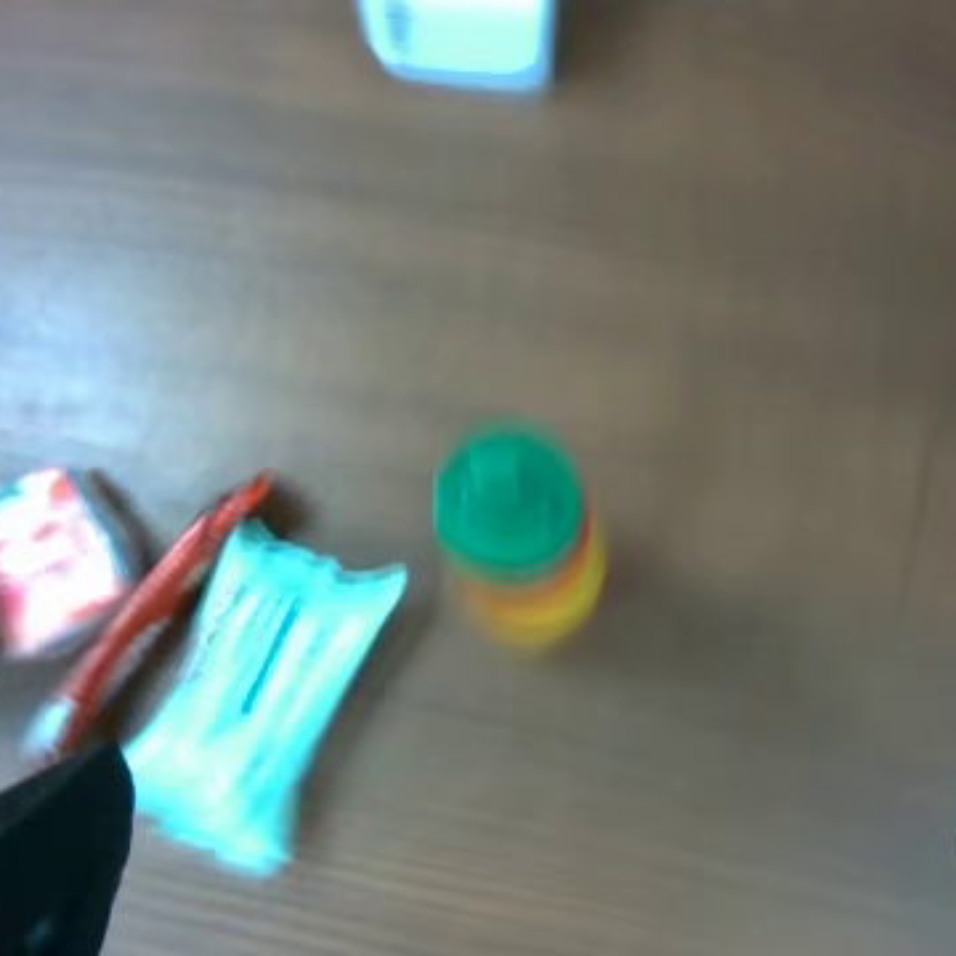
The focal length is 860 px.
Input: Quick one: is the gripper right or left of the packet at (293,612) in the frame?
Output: right
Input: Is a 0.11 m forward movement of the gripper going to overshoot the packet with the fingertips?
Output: No.
